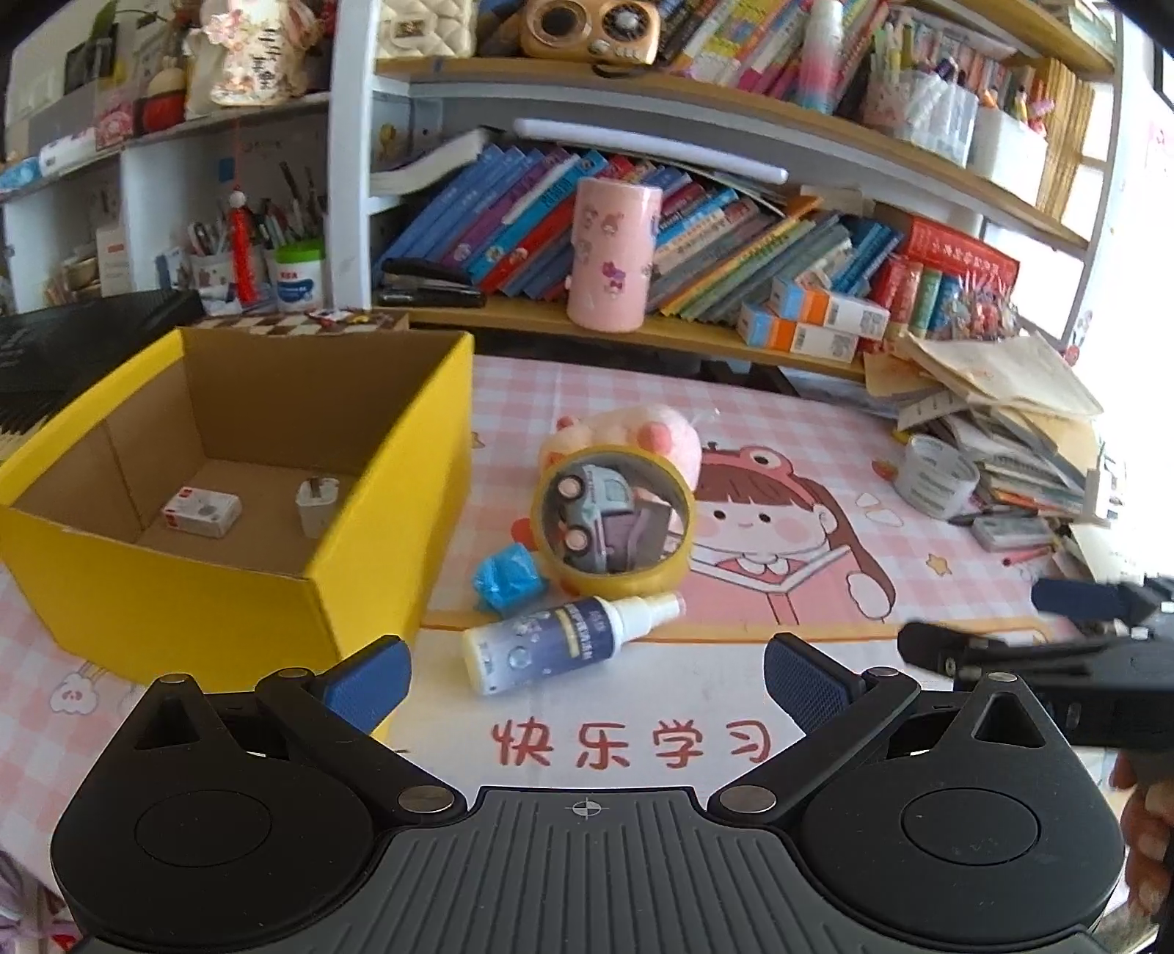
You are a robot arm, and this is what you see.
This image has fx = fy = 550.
If you use the small white carton @ column 202, row 510 as a reference, is the pink plush on the left or the right in the photo? -> right
Left or right: which way does the white charger plug travel to reach the toy car in this shot? -> right
answer left or right: which way must the yellow cardboard box @ column 381, row 529 move to be horizontally centred in the image? -> right
To place the small spray bottle at the yellow cardboard box @ column 381, row 529, which direction across the image would it travel, left or right? -> left
Does the small spray bottle measure wider than 5 cm? (yes/no) -> no
Camera-relative depth: does the white charger plug move closer or farther to get to the yellow cardboard box @ column 381, row 529? -> closer
